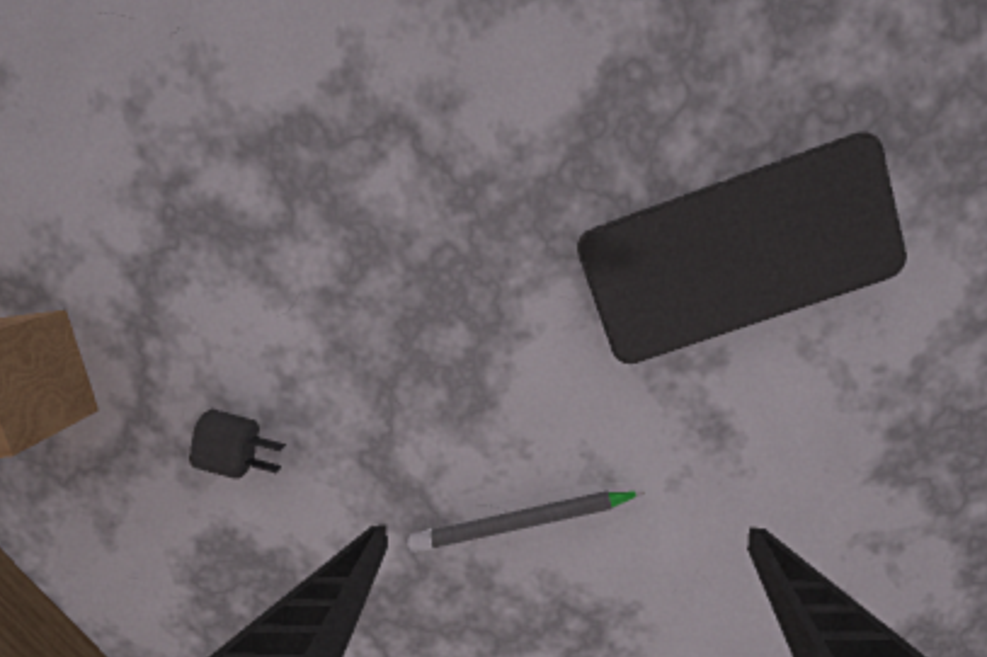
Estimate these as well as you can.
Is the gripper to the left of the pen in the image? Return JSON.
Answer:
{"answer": false}
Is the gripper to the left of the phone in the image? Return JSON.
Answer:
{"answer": true}
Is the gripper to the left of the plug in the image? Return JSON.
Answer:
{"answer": false}
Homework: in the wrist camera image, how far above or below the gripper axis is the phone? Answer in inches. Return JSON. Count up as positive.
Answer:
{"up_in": 1.4}
